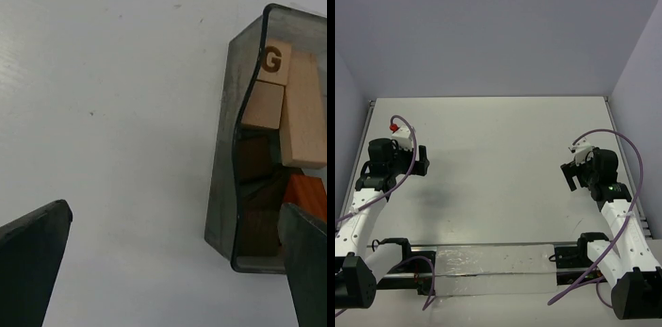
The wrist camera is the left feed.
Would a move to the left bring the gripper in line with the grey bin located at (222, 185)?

No

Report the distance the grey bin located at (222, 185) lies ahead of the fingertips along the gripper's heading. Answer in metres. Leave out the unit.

0.07

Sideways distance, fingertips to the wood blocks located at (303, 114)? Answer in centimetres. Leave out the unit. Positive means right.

+8

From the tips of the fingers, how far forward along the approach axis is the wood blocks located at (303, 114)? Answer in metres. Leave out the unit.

0.11

